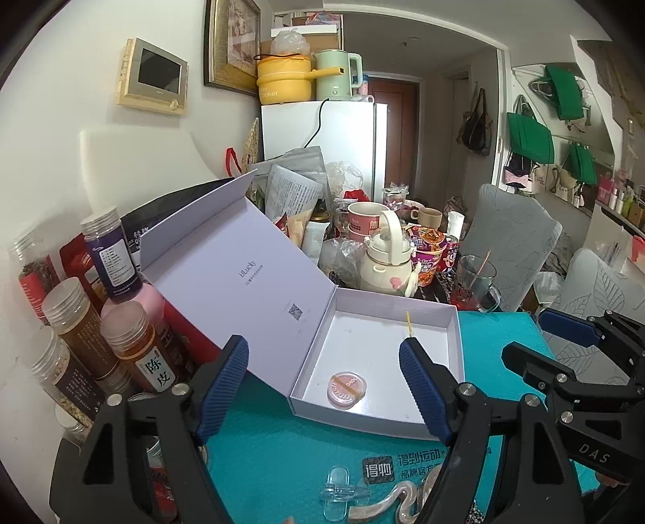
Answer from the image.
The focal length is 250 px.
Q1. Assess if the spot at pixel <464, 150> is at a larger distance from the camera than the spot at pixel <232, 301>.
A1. yes

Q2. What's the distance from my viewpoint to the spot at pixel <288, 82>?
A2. ~731mm

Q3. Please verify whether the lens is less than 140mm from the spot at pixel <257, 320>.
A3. no

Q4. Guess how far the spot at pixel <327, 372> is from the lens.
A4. ~358mm

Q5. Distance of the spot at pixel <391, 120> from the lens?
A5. ~3131mm

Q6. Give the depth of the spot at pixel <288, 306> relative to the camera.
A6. ~339mm

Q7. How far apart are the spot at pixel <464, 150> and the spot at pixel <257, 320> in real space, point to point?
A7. ~2715mm

